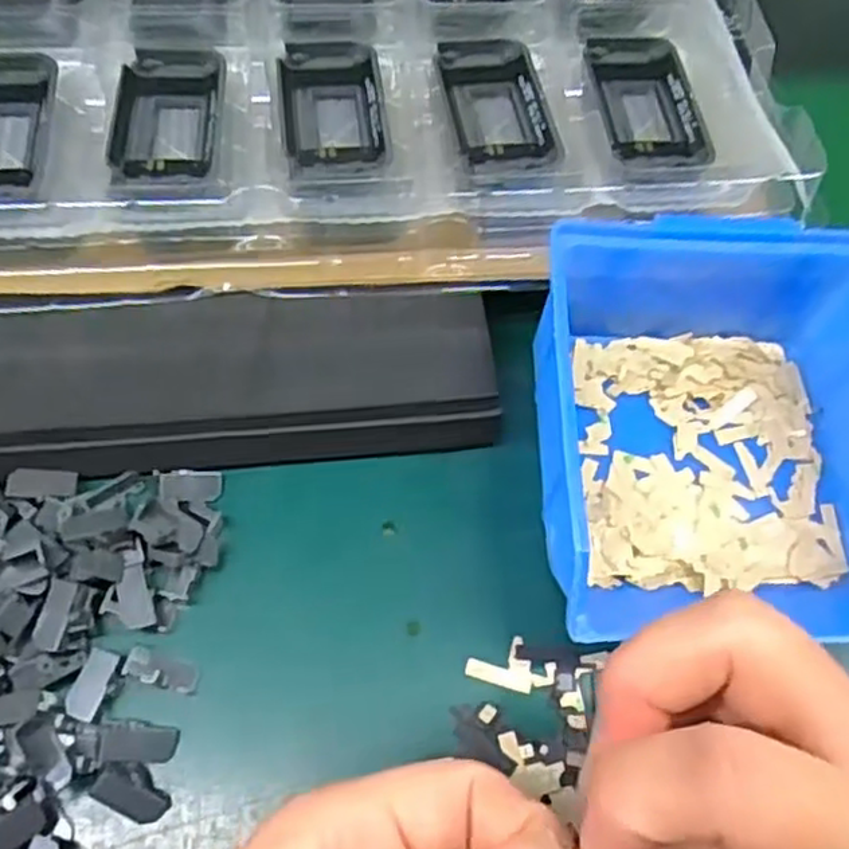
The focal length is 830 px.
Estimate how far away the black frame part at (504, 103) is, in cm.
31.2
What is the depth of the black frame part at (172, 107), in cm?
30.0
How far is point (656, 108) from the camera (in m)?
0.310
